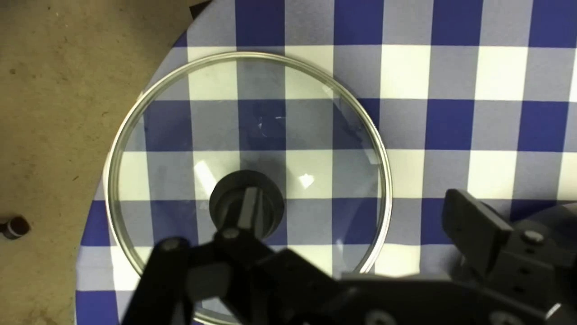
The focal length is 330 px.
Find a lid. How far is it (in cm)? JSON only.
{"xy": [306, 122], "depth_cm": 28.5}
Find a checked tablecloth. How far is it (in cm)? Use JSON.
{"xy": [450, 126], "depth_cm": 28.6}
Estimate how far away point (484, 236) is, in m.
0.129
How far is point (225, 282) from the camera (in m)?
0.114
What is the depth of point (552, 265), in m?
0.109
